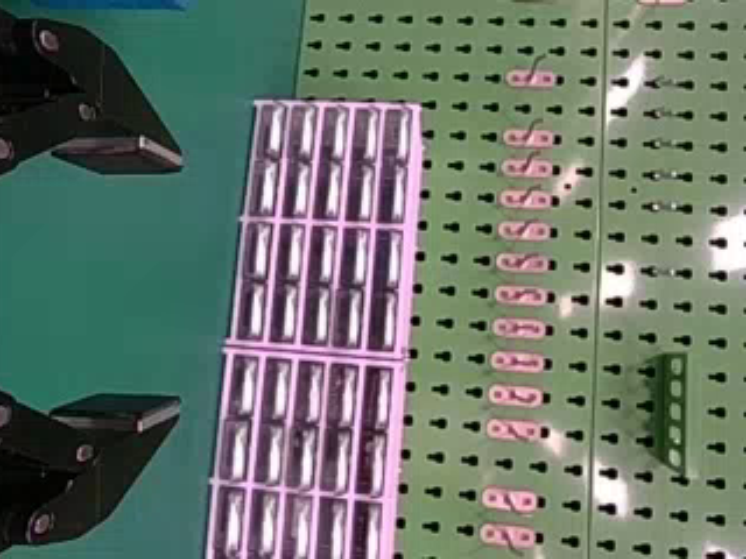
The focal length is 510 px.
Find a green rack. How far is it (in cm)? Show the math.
Position in the image: (670, 411)
Endpoints: (669, 355), (669, 466)
Span in pixels = 466 − 355 = 111 px
Physical span ≈ 15.2 cm
Depth = focal length × physical span / span in pixels = 510 × 15.2 / 111 = 69.8 cm
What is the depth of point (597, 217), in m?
0.764
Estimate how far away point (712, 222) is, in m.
0.748
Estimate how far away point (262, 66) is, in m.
0.686
